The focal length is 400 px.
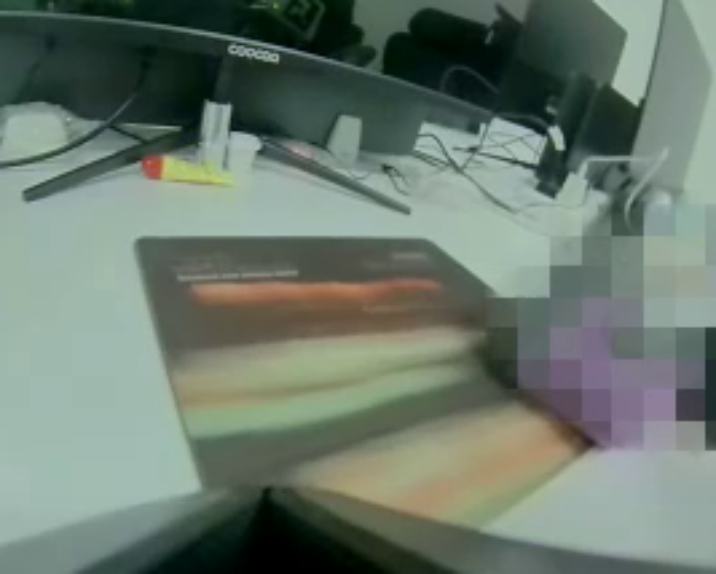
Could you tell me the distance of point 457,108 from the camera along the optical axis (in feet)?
1.461

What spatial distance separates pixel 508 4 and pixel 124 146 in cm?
43.7

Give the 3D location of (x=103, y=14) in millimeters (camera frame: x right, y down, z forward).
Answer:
(-167, -196, 214)

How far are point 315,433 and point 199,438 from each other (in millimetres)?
42

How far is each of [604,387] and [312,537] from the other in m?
0.156

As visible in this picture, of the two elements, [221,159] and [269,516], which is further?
[221,159]

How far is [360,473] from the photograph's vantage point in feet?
0.441

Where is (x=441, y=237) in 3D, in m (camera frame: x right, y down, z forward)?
(0.075, -0.044, 0.371)

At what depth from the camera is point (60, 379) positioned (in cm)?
11.7

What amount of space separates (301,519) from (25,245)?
19.8 centimetres

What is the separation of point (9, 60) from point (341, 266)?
1.155 ft

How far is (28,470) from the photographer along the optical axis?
3.42 inches

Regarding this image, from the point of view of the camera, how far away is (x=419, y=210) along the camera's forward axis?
0.420 meters

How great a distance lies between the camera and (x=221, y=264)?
0.699ft

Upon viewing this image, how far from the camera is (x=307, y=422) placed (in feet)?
0.473

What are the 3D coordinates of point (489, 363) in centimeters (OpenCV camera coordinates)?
(7.1, 4.0, 22.0)

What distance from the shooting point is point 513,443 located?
17.4 cm

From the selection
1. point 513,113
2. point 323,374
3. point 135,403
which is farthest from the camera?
point 513,113

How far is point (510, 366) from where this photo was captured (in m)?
0.214

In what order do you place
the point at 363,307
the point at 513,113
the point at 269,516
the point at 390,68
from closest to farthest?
the point at 269,516, the point at 363,307, the point at 390,68, the point at 513,113

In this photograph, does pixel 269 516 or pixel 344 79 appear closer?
pixel 269 516

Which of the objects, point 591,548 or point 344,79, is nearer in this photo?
point 591,548

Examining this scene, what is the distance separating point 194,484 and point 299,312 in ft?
0.344
